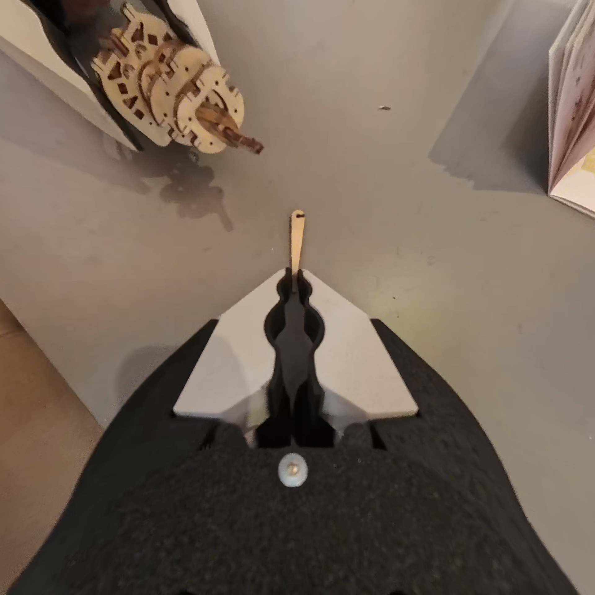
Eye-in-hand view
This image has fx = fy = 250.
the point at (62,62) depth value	103 millimeters
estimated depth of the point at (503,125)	176 millimeters
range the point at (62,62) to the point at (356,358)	166 millimeters
